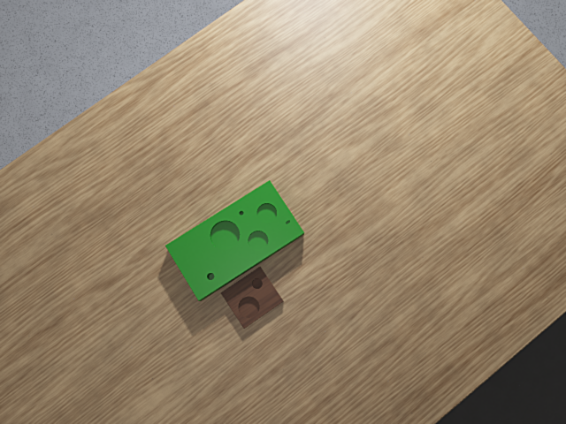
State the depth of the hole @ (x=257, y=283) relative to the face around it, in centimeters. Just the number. 0.9
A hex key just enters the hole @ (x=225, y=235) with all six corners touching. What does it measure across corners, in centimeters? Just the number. 4.7
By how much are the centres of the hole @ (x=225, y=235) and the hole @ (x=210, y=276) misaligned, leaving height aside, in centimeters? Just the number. 6.8
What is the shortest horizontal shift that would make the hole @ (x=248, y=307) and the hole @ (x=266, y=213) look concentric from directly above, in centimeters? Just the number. 15.0
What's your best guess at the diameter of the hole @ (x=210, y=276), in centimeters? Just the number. 1.2
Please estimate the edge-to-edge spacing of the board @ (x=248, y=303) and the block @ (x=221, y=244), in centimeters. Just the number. 0.5
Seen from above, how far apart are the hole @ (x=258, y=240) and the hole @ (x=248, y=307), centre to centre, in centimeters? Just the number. 10.4
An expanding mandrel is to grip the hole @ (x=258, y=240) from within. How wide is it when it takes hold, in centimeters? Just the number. 3.2
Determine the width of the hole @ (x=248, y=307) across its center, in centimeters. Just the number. 3.4
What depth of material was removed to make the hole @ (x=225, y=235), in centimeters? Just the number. 0.9
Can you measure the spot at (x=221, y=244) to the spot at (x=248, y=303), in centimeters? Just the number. 10.4
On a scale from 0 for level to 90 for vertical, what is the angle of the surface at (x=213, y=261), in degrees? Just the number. 0
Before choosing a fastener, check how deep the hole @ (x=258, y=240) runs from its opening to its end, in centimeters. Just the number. 0.6
